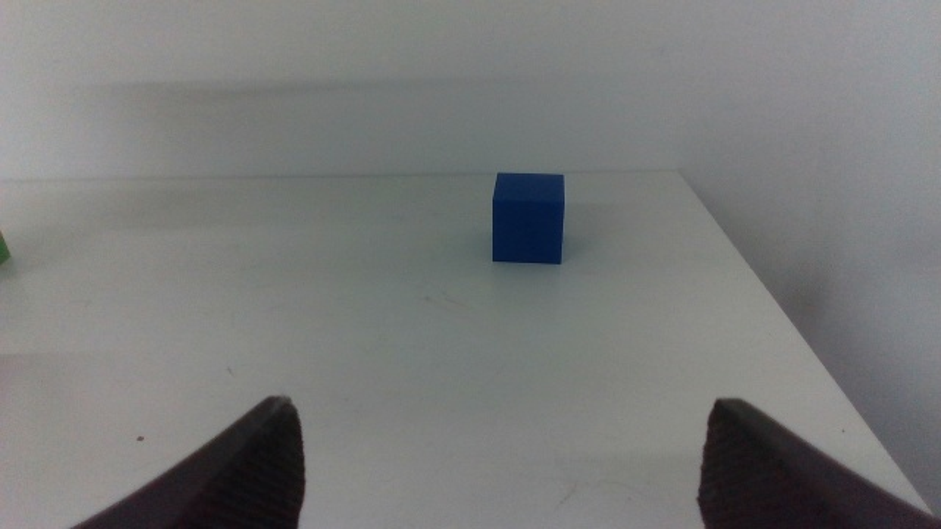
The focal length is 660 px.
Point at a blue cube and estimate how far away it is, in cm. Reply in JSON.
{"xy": [528, 218], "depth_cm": 46.7}
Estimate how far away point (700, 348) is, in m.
0.392
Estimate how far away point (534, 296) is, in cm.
45.0
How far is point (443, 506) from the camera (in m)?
0.295
